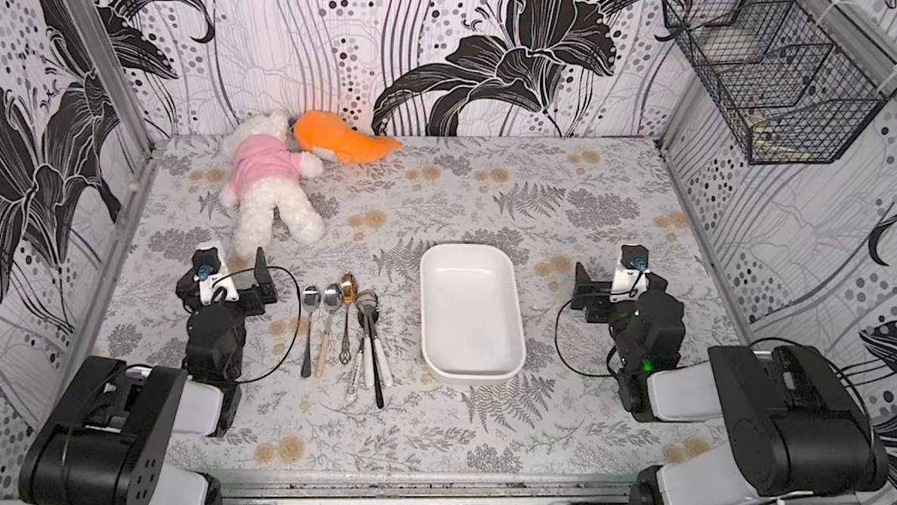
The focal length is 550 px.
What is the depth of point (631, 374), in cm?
73.0
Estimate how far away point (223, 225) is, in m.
1.100
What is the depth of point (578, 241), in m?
1.068
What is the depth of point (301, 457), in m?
0.827
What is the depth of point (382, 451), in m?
0.828
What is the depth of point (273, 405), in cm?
87.1
